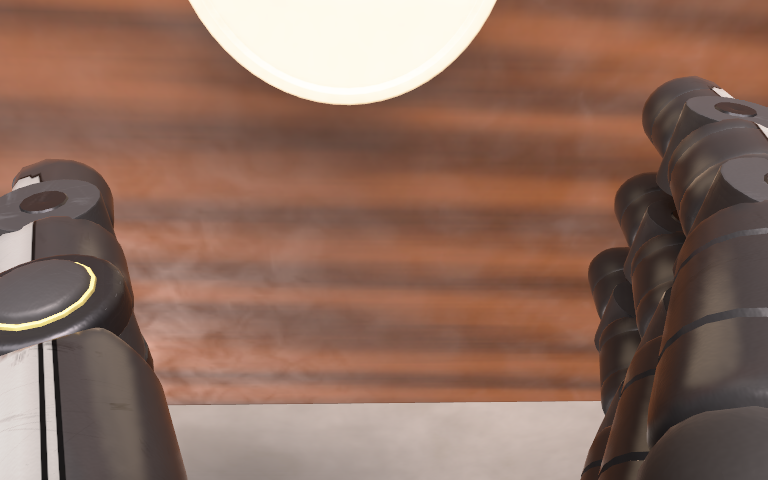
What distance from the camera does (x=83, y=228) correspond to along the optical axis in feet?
0.388

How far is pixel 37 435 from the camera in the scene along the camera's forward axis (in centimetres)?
7.0

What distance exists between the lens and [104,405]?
77 mm

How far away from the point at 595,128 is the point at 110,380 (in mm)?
288

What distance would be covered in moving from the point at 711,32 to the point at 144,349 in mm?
309

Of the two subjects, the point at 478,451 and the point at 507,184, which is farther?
the point at 478,451

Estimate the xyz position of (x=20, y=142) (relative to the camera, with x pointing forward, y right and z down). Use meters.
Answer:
(0.286, -0.211, -0.057)

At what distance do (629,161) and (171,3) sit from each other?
0.276m

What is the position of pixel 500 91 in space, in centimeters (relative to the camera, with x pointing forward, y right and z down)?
(28.0, 6.6, -8.4)

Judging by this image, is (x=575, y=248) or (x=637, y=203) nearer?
(x=637, y=203)

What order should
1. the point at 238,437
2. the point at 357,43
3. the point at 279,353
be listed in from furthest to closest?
1. the point at 238,437
2. the point at 279,353
3. the point at 357,43

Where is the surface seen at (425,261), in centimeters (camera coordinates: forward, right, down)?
(34.7, 2.9, 1.5)

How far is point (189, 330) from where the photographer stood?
0.377m

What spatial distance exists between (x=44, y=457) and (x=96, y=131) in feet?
0.867

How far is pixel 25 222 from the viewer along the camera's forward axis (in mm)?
118

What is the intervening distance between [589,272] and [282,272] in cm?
22.4

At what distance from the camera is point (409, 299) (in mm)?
367

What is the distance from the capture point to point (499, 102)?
11.15 inches

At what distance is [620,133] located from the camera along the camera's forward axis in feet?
0.975

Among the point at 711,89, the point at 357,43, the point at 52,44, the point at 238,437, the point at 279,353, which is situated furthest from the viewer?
the point at 238,437

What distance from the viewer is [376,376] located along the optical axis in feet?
1.365

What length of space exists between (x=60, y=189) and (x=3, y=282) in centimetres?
4.6

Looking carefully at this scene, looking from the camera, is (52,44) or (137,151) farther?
(137,151)
